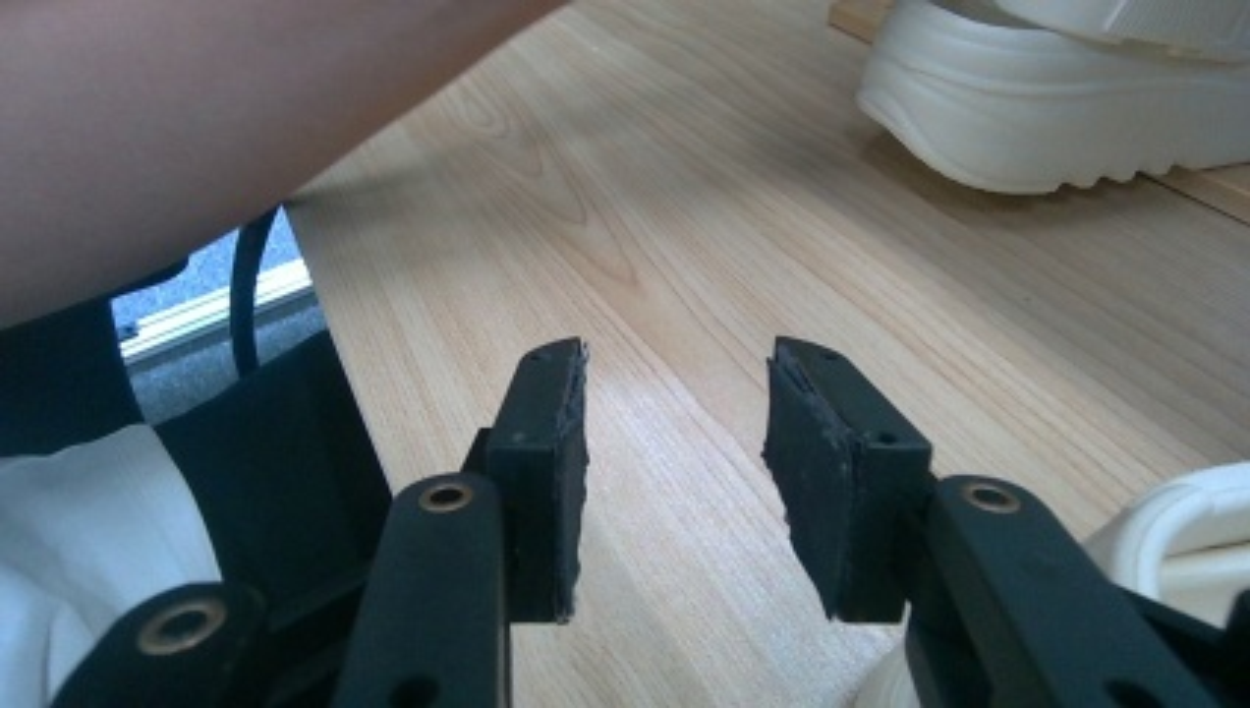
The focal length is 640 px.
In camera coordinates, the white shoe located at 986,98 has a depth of 210 millimetres.
